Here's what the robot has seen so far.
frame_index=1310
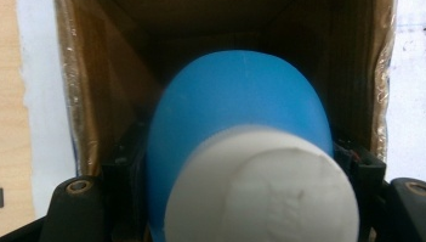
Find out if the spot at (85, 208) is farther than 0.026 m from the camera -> yes
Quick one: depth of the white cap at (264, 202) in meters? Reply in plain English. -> Its depth is about 0.055 m.
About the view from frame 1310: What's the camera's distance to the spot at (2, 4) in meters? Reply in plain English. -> Roughly 0.244 m from the viewpoint.
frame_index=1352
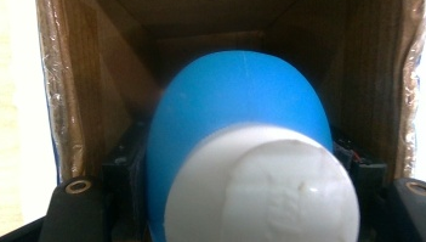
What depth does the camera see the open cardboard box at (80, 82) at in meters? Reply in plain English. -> It's roughly 0.065 m from the lens.
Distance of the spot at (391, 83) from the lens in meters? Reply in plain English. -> It's about 0.078 m away.
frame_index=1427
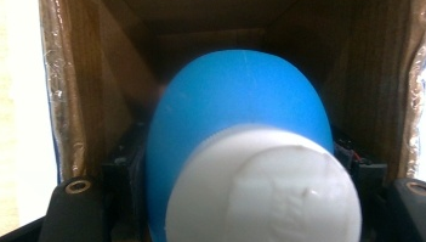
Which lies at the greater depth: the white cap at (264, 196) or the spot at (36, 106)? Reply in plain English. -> I'd go with the spot at (36, 106).
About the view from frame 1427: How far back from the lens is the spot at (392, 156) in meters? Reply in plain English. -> Its depth is about 0.068 m.
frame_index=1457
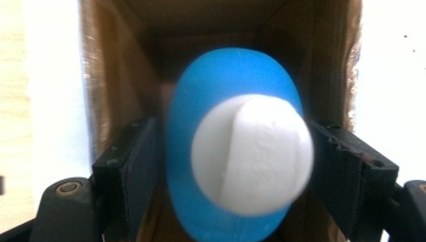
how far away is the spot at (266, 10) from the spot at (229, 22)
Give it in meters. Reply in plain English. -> Estimated: 0.038 m.
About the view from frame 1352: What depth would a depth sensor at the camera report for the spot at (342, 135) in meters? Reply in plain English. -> About 0.085 m from the camera.
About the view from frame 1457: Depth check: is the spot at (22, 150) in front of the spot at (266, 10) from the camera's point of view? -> no
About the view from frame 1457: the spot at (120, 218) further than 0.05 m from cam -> yes
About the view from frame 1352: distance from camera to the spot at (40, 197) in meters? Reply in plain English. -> Somewhere near 0.252 m.
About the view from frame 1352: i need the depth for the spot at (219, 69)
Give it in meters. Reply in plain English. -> About 0.073 m from the camera.
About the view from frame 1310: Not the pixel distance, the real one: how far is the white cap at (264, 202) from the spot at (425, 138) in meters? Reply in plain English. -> Close to 0.278 m.
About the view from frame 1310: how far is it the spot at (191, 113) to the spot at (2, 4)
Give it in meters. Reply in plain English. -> Somewhere around 0.285 m.
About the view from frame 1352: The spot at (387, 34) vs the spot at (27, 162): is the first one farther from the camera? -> no
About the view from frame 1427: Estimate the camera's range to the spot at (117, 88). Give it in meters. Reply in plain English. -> Depth: 0.092 m.
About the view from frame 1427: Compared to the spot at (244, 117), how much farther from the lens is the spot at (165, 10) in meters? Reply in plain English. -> Estimated 0.077 m.
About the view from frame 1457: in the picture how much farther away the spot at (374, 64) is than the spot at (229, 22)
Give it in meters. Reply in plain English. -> It's 0.065 m farther away.
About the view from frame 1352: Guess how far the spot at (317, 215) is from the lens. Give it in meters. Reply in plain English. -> The camera is 0.057 m from the spot at (317, 215).
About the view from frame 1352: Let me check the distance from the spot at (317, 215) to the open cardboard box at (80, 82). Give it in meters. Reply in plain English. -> Estimated: 0.064 m.
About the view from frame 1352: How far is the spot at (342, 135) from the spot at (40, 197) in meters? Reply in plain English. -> Estimated: 0.278 m.
